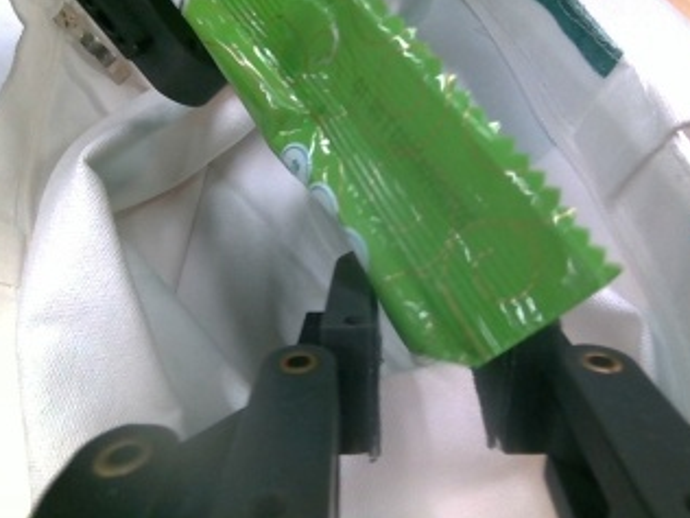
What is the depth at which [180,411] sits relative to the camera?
0.140 meters

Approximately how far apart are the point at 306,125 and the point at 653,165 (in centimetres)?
8.6

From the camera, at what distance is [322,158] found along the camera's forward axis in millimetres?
87

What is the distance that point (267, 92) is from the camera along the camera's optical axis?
9.0 cm

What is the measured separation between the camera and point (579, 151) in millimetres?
138

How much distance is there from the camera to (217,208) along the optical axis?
0.745 ft

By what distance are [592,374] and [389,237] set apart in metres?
0.037

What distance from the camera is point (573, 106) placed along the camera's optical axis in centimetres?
13.6

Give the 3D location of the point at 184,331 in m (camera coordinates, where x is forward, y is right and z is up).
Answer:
(0.167, -0.054, -0.025)

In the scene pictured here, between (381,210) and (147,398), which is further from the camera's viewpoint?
(147,398)

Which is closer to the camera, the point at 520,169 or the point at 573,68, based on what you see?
the point at 520,169

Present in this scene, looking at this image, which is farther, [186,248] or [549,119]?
[186,248]

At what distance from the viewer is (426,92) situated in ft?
0.245

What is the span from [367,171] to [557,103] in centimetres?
9.3

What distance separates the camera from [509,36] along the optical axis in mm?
161

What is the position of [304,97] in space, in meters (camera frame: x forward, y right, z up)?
(0.090, -0.007, 0.030)

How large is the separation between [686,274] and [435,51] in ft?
0.412

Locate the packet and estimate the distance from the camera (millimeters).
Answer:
(405, 178), 79 millimeters
